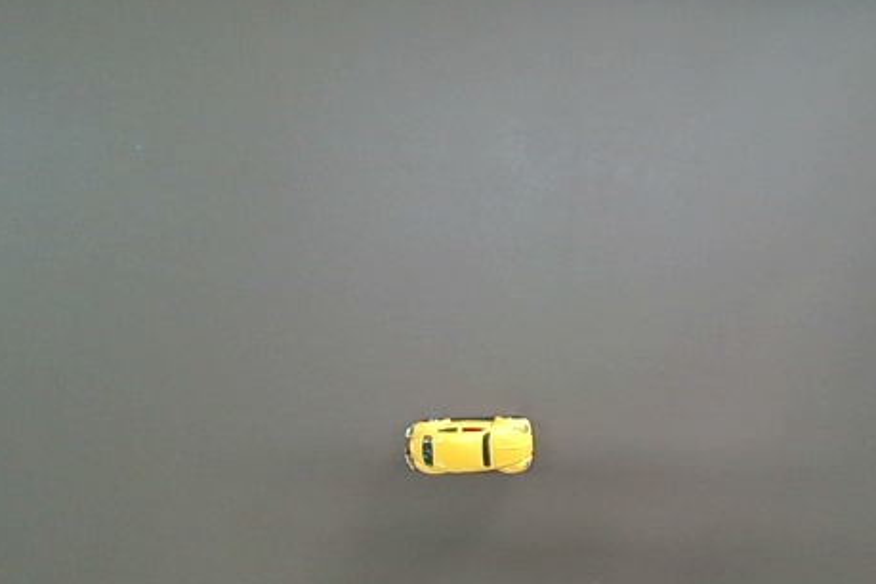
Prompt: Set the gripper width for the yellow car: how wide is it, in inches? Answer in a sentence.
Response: It measures about 1.8in.

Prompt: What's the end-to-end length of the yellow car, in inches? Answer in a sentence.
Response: My estimate is 4.2in.

